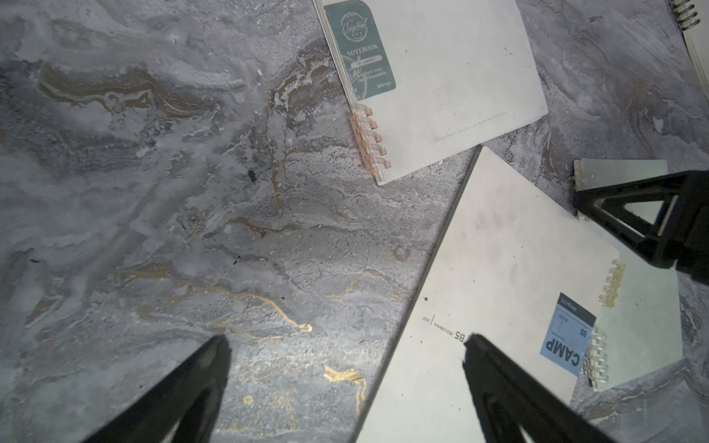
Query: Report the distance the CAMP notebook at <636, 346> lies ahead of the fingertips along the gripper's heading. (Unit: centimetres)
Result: 11.3 cm.
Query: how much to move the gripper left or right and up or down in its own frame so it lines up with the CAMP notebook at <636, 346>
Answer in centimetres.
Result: Right: 30.8 cm / down: 15.6 cm.
